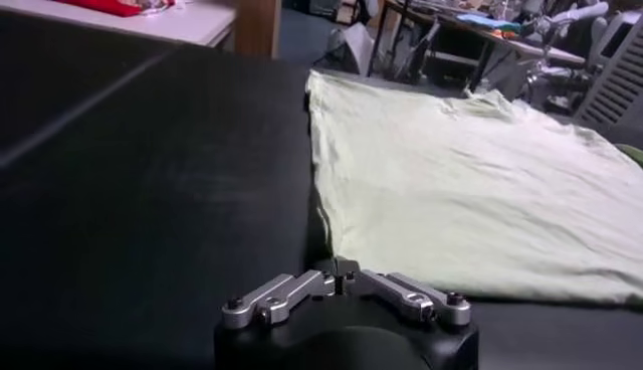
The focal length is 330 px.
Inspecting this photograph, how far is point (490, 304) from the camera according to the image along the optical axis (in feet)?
0.82

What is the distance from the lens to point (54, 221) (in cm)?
23.0

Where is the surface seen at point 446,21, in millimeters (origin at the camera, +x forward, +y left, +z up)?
(2001, -760, 1003)

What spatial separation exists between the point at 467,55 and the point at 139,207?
4.23 meters

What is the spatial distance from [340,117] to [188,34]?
44.8 cm

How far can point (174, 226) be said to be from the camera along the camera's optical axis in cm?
24.9

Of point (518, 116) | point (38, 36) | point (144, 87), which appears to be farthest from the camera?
point (518, 116)

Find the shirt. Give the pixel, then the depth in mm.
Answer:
(472,181), 387 mm

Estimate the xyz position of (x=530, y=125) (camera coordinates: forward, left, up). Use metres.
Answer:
(0.600, -0.383, 0.112)

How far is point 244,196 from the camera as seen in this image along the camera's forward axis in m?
0.29

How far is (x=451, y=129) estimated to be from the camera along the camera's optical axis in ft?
1.69

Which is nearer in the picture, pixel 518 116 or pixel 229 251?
pixel 229 251

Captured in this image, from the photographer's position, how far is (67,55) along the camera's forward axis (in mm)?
473

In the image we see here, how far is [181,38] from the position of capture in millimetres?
663

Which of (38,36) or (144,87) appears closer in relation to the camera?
(144,87)

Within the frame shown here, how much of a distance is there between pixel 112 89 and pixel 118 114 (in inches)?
2.77

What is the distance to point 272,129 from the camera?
1.337ft

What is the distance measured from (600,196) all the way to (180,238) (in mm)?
493
